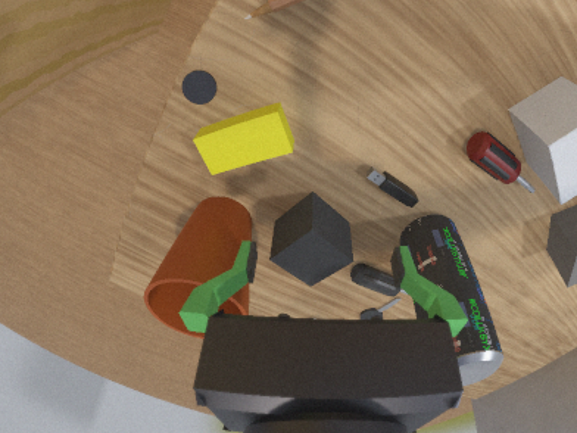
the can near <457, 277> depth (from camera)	0.197 m
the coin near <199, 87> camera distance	0.198 m
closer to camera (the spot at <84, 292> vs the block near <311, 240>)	The block near <311, 240>
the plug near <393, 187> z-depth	0.226 m
